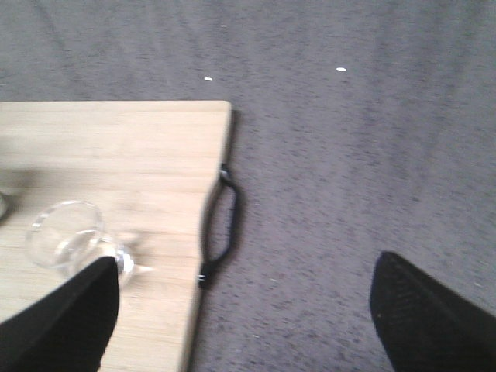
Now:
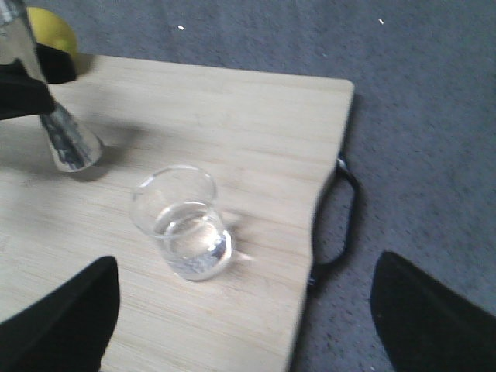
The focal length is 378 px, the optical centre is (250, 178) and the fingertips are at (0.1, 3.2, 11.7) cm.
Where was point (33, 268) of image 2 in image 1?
out of view
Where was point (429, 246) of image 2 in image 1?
[296, 229]
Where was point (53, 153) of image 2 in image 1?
out of view
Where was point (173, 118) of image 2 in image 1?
[70, 153]
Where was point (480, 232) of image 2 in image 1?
[333, 211]
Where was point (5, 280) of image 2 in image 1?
out of view
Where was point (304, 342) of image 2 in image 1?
[200, 328]
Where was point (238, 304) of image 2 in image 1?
[140, 309]
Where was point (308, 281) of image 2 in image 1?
[198, 278]
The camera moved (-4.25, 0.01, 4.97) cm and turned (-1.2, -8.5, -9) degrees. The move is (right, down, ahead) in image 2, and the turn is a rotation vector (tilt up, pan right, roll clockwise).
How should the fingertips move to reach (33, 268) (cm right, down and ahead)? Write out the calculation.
Match in image 1: out of view, so can't triangulate
Depth by eye: about 26.2 cm
Right of the camera = (x - centre x) * depth / focal length = (33 - 250) * 26.2 / 378 = -15.0 cm
Down from the camera = (y - centre y) * depth / focal length = (268 - 178) * 26.2 / 378 = 6.2 cm
From the fingertips = (right, down, depth) - fingertips = (-15.0, 6.2, 26.2) - (0.1, 3.2, 11.7) = (-15.1, 3.0, 14.5) cm
Would the fingertips close on that exact spot? no
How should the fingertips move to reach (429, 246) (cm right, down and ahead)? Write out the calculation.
Match in image 1: (296, 229)
Lens distortion: small
With the camera's turn undone = (296, 229) rotated by (1.2, 8.5, 9) degrees = (346, 233)
Disparity in x = 346 - 429 = -83 px
Pixels from centre = 346 - 250 = 96 px
Depth = (focal length * move right - pixels from centre * move ahead) / disparity = (378 * (-4.25) - 96 * 4.97) / (-83) = (-1606.5 - 477.12) / (-83) = -2083.62 / (-83) = 25.1 cm
Right of the camera = (x - centre x) * depth / focal length = (429 - 250) * 25.1 / 378 = 11.9 cm
Down from the camera = (y - centre y) * depth / focal length = (246 - 178) * 25.1 / 378 = 4.5 cm
From the fingertips = (right, down, depth) - fingertips = (11.9, 4.5, 25.1) - (0.1, 3.2, 11.7) = (11.8, 1.3, 13.4) cm
Would the fingertips close on that exact spot? no
